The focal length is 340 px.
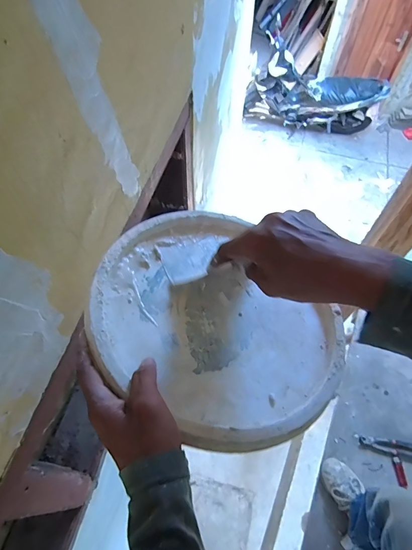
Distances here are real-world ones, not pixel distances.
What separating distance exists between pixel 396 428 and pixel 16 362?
1241 mm

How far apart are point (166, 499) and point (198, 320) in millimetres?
180

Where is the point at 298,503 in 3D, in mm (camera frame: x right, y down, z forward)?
(593, 1464, 2171)

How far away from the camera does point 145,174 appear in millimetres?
535

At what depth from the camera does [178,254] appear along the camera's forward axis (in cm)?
44.0

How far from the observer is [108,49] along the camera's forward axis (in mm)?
361

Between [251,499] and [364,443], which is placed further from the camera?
[251,499]

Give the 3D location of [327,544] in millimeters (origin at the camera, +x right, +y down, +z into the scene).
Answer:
(350, 775, 975)

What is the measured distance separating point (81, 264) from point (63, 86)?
186mm

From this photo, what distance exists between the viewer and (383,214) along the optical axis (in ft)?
2.977

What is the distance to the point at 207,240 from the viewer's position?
46.5 cm

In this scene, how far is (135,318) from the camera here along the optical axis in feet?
1.223

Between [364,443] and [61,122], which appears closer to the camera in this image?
[61,122]

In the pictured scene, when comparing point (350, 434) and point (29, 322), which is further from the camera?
point (350, 434)

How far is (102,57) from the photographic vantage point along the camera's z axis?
0.356 metres

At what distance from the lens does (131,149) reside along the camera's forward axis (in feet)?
1.538

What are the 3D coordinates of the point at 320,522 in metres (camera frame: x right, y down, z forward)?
(0.341, 0.733, 1.007)

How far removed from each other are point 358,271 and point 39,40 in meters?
0.313

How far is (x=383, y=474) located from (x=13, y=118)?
1277 mm

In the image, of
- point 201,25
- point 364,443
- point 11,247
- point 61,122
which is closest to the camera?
point 11,247

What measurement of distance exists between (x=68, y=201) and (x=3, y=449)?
25.4 centimetres

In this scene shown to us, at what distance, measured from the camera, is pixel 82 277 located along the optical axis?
1.335ft

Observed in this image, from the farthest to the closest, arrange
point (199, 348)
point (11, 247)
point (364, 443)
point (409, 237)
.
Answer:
point (364, 443), point (409, 237), point (199, 348), point (11, 247)
